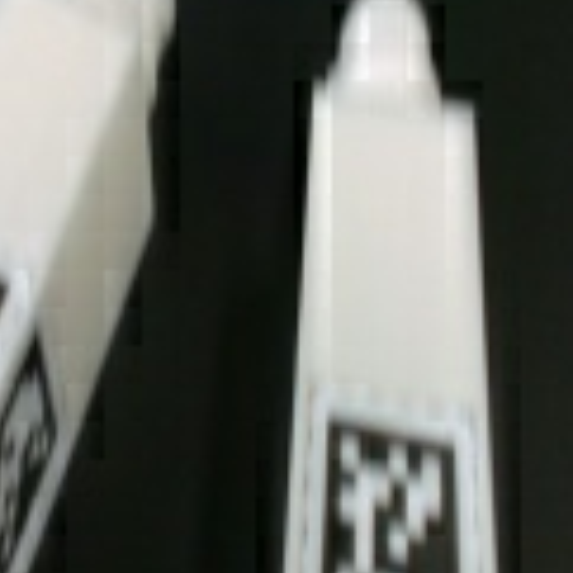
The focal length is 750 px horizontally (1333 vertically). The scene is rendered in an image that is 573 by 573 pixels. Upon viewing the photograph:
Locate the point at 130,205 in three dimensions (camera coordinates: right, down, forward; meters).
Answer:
(-0.034, -0.010, 0.159)

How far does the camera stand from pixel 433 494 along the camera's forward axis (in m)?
0.12

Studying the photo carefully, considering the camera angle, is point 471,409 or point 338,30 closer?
point 471,409

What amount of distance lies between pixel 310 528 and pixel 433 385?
26mm

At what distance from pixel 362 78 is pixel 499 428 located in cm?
4.9

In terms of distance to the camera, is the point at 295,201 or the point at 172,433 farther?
the point at 295,201

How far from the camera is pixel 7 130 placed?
13.8cm

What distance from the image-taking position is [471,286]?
0.13 meters

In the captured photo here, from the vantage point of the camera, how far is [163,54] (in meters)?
0.19

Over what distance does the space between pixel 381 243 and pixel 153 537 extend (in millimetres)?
53

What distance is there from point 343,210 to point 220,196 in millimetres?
47

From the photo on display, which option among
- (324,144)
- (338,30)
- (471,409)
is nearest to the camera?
(471,409)

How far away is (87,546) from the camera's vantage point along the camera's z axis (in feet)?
0.46

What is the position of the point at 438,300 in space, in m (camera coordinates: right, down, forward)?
(0.026, 0.001, 0.130)

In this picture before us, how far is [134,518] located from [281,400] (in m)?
0.03

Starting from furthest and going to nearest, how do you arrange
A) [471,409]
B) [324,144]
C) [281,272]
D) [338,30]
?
[338,30] → [281,272] → [324,144] → [471,409]

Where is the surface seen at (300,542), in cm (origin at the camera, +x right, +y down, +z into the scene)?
(0.2, 2.1, 11.1)

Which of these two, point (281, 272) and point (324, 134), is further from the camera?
point (281, 272)

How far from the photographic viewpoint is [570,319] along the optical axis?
0.17 m

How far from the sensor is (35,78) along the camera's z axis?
143 mm

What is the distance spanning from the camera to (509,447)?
15.5 cm

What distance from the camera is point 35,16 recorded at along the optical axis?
5.89 inches

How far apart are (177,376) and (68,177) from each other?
0.04 meters
